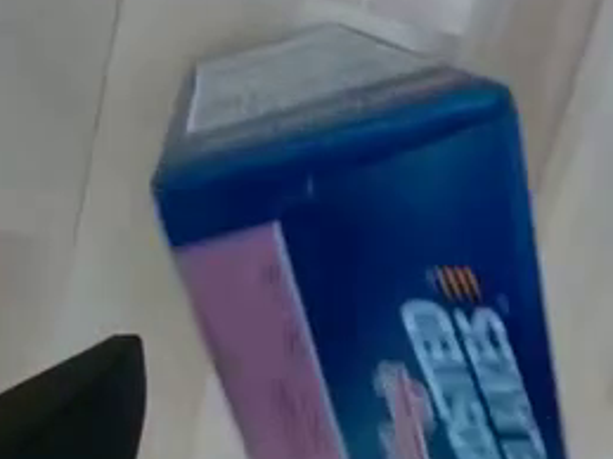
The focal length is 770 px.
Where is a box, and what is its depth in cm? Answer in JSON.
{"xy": [344, 192], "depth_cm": 8.3}
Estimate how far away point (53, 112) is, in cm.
19.3
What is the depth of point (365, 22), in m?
0.197
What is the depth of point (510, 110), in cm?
8.5
